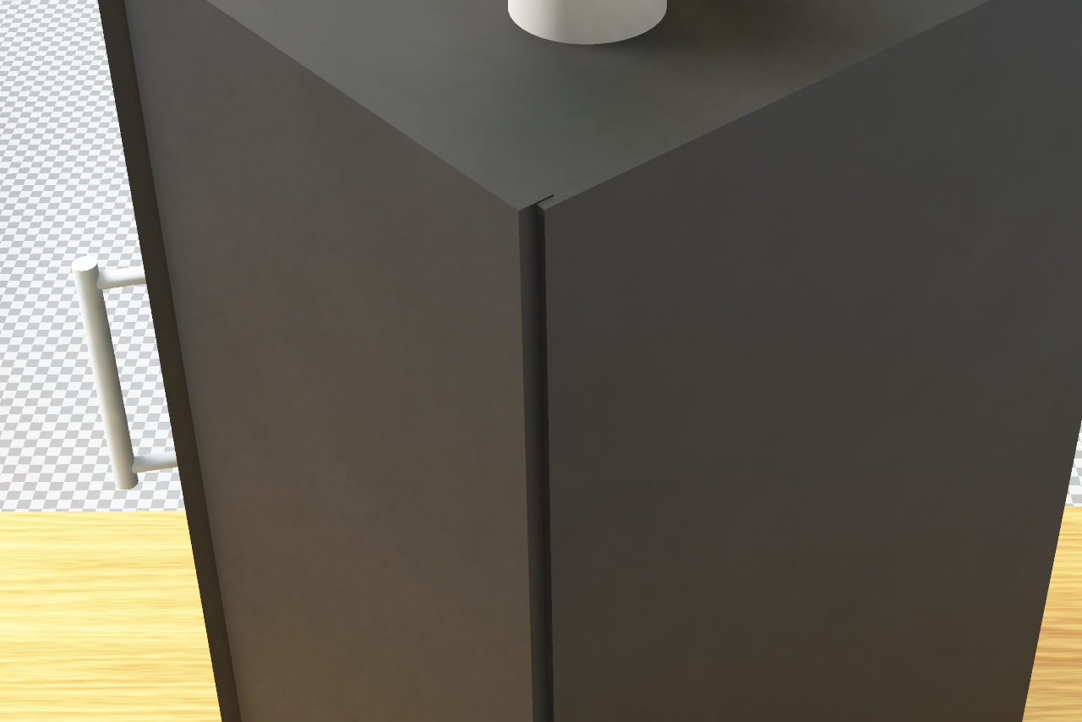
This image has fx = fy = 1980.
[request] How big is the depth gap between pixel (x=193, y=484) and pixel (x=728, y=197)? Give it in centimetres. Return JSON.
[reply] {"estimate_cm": 23.4}
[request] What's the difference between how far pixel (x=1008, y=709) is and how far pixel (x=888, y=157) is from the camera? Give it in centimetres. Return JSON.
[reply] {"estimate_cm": 27.1}
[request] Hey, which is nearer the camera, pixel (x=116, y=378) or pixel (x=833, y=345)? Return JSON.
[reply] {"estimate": "pixel (x=833, y=345)"}
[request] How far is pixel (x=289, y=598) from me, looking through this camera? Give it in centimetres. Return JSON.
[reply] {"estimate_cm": 77.7}
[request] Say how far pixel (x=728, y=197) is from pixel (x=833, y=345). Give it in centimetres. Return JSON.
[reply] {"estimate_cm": 9.5}
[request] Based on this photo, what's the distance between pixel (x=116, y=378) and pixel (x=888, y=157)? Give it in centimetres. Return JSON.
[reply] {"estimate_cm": 41.5}
